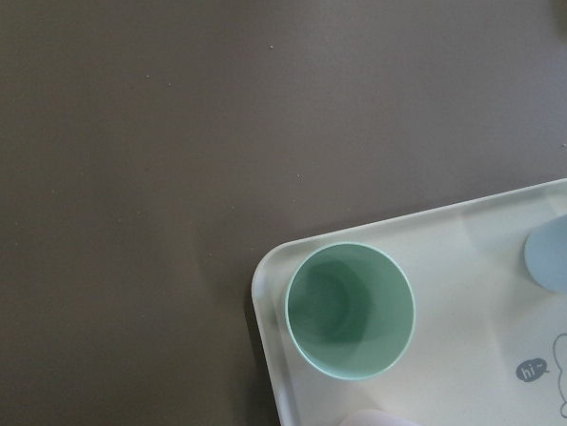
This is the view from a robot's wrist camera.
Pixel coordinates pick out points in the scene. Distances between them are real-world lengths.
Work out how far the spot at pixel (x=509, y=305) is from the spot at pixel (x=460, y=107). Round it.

0.17 m.

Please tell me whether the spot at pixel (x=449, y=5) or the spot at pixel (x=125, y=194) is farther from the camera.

The spot at pixel (x=449, y=5).

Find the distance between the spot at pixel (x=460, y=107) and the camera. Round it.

0.38 m.

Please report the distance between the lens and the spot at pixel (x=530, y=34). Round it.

0.40 m.

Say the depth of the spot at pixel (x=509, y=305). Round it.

0.35 m.

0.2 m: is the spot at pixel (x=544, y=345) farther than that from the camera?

Yes.

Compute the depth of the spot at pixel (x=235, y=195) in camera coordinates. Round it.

0.34 m.

